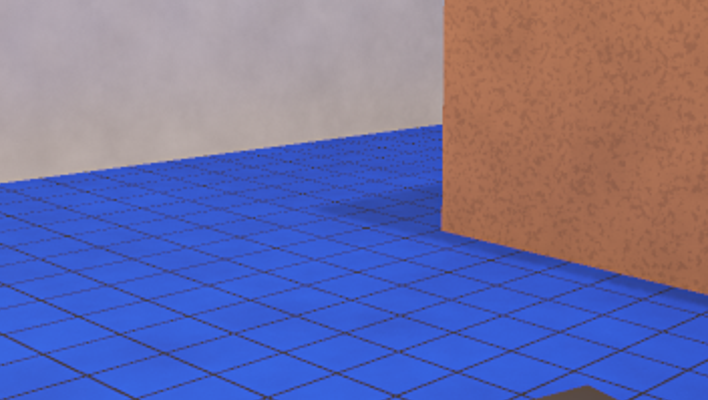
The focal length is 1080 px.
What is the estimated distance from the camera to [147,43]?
0.994m

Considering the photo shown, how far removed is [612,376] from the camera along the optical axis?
0.422 metres

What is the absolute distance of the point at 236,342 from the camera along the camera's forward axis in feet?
1.551

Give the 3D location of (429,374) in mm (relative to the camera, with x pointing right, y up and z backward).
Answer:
(30, -70, -430)

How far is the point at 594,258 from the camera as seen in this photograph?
0.575 m

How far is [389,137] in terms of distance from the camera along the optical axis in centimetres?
99.7

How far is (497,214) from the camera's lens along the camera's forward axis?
0.622 m

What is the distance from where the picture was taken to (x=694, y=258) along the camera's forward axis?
1.729ft

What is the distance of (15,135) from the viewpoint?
3.052 feet

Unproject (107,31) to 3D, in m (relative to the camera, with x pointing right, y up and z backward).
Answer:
(-0.202, 0.141, -0.968)

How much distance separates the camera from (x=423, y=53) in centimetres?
121.7
